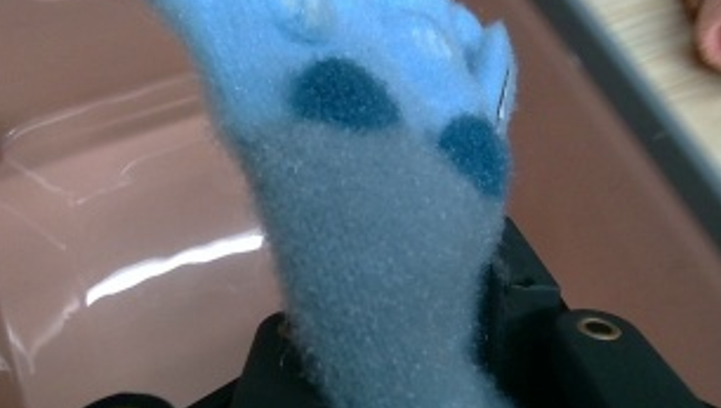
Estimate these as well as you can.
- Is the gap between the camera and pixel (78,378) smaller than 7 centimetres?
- no
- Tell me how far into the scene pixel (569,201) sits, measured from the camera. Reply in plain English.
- Around 16.7 centimetres.
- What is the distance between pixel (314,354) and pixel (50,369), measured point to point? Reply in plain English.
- Roughly 14.5 centimetres in a straight line.
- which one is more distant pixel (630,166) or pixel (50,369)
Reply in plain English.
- It's pixel (50,369).
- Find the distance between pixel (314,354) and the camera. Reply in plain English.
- 6.7 centimetres.
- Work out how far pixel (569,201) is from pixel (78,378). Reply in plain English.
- Approximately 17.3 centimetres.
